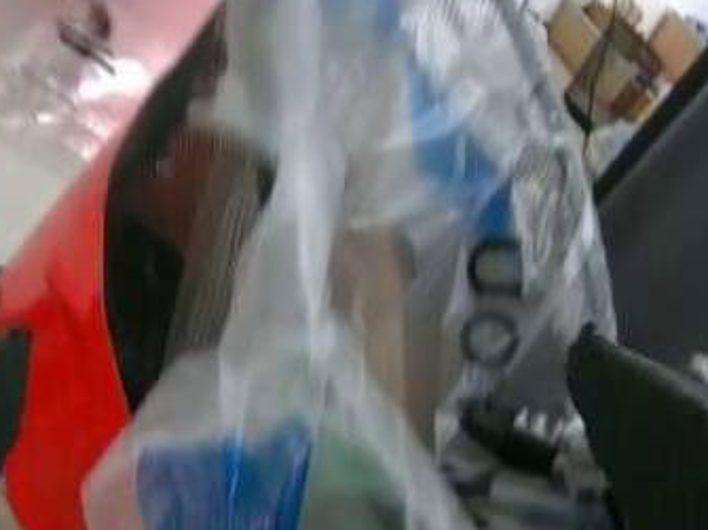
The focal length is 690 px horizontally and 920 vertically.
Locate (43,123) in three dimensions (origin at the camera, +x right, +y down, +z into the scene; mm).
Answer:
(-205, -71, 435)

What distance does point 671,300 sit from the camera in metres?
0.738

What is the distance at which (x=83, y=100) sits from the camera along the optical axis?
434 mm

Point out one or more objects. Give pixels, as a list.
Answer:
- crinkly translucent blue-patched garbage bag (370,476)

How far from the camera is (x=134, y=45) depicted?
0.427 m

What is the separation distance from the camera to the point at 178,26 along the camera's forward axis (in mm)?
427

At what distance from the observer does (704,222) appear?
0.727 metres

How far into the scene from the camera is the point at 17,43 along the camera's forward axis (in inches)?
15.90

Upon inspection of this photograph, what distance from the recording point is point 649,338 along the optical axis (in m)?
0.747

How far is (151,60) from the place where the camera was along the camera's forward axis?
1.425 ft
